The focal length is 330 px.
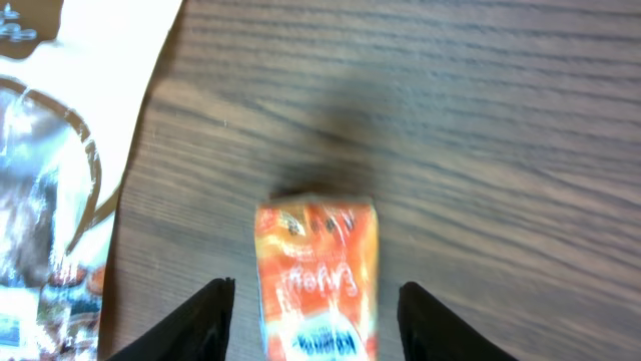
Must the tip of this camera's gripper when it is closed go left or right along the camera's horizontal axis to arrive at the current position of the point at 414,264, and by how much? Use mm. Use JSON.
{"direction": "right", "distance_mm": 48}

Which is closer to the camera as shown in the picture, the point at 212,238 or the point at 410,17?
the point at 410,17

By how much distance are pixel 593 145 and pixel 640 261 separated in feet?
0.191

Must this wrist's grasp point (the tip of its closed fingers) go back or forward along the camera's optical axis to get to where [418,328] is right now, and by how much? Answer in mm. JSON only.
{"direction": "back", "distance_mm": 17}

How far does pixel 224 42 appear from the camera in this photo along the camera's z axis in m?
0.154

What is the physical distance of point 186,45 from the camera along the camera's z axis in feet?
0.513

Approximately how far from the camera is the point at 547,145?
145 millimetres

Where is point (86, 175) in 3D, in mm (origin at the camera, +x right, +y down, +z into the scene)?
(-112, -2, 156)

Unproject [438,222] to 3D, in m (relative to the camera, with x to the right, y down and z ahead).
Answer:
(0.058, 0.020, 0.155)

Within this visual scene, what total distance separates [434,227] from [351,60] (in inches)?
3.46

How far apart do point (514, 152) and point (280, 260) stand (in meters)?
0.115

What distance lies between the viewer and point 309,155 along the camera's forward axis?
15.8 centimetres

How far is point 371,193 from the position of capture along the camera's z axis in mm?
157

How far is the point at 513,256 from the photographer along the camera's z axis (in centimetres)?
15.4

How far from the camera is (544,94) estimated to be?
0.143 meters

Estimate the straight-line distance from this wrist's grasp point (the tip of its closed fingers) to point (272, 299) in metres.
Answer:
0.052

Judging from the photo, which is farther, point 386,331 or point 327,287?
point 386,331

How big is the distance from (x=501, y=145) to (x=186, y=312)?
0.470ft

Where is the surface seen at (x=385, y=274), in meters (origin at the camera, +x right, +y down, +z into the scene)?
(0.034, 0.047, 0.162)

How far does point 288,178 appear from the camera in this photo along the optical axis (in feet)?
0.526

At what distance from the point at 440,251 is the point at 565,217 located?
0.191ft

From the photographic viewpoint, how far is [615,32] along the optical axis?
0.136 m

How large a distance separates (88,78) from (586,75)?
21.7 cm

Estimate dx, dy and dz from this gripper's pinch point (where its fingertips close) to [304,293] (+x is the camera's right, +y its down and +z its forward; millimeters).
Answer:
(-5, 13, 43)
